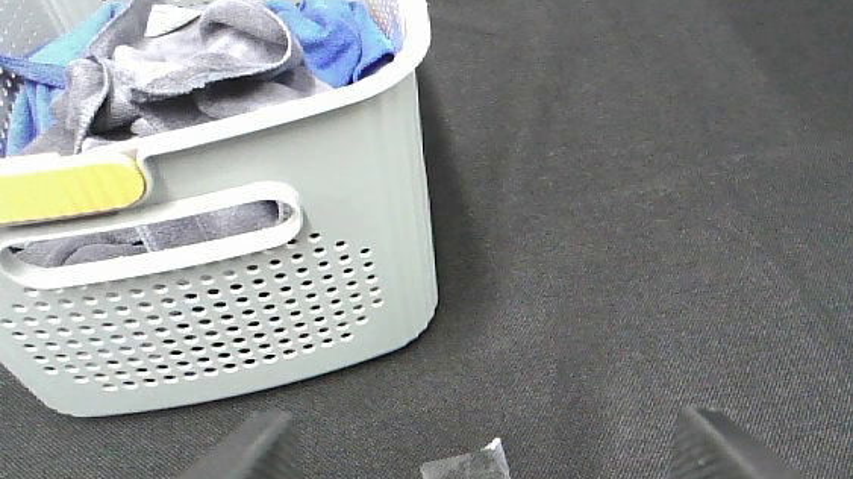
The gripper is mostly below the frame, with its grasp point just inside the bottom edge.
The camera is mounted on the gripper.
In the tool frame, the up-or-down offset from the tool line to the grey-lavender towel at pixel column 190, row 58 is 3 cm up.
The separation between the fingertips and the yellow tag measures 23 cm.
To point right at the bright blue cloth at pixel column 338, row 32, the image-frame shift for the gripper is up.
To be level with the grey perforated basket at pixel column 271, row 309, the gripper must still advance 24 cm.
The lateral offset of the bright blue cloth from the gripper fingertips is 9 cm left.
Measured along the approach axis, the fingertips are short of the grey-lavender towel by 35 cm.
